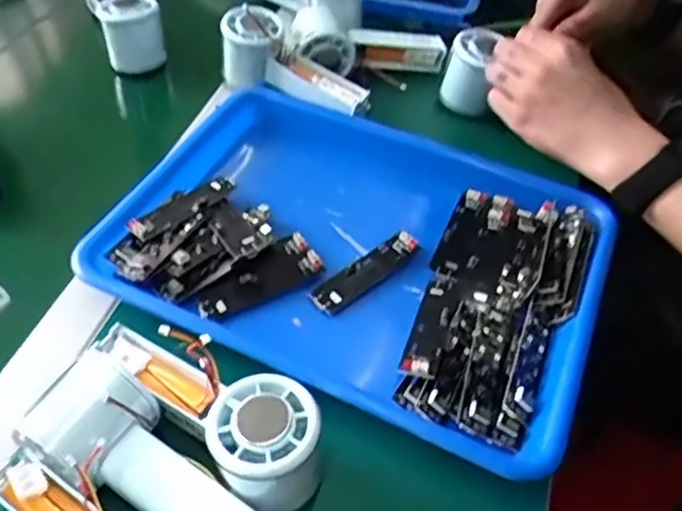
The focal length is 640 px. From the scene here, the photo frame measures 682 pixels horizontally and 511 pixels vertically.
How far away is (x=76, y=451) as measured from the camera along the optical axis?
321mm

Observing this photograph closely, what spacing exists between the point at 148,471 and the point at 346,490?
11.2cm

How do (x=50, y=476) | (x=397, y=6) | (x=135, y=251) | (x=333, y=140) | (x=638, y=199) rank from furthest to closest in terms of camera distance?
(x=397, y=6) → (x=333, y=140) → (x=638, y=199) → (x=135, y=251) → (x=50, y=476)

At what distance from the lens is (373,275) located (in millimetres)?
464

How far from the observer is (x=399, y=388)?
1.307 ft

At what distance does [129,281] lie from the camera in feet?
1.384

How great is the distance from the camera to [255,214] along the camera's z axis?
482mm

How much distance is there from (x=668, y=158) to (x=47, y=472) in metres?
0.456

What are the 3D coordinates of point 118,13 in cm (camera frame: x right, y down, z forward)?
(-20.9, -22.8, 59.6)

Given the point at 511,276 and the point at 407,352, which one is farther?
the point at 511,276

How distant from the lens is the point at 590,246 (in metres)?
0.484

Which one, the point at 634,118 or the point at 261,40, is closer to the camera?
the point at 634,118

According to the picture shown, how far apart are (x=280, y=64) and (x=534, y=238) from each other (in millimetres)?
269

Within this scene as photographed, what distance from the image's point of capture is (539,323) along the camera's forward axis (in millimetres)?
442

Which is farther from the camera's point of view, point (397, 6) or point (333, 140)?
point (397, 6)

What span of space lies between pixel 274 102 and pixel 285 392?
308mm

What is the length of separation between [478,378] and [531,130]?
0.735 ft

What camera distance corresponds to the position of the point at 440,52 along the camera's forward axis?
64.6 centimetres

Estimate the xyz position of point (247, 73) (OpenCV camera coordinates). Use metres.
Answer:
(-0.086, -0.168, 0.591)

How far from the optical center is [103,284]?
1.367 ft

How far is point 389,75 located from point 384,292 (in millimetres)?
269

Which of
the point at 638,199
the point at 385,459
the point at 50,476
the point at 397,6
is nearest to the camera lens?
the point at 50,476

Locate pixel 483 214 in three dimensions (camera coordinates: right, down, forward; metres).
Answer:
(0.110, -0.031, 0.506)
